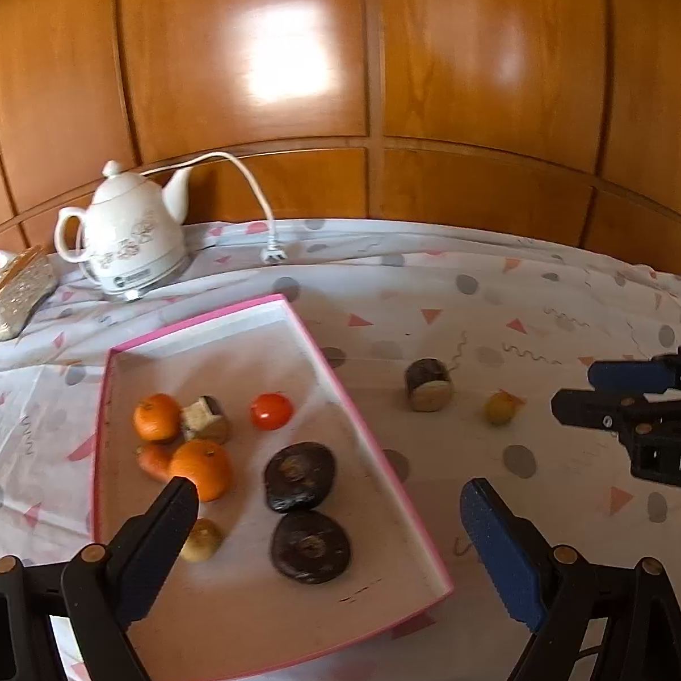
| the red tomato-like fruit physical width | 3 cm |
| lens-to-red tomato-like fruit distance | 24 cm |
